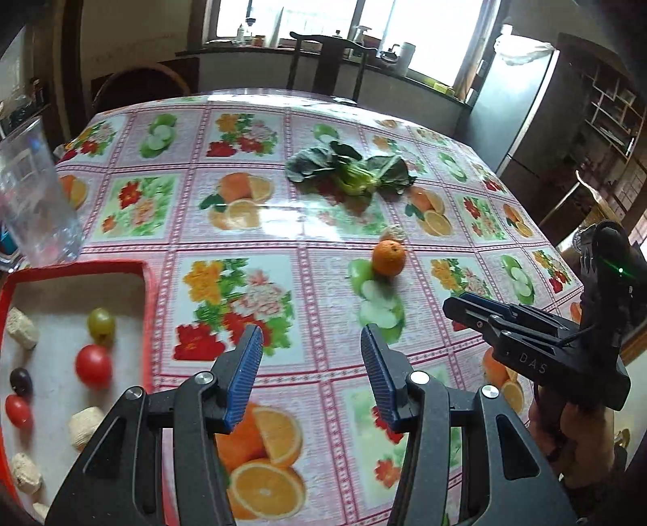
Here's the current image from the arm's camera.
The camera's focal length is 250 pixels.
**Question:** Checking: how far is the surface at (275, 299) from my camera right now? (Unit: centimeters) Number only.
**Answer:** 19.9

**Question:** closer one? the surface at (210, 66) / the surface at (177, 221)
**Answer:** surface at (177, 221)

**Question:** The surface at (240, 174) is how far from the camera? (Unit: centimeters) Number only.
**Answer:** 27.6

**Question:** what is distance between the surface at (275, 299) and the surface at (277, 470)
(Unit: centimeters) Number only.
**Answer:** 13.2

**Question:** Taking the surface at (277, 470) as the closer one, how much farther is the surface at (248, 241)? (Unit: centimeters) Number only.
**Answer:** 10.8

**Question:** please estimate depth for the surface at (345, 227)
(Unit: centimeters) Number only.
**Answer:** 26.5

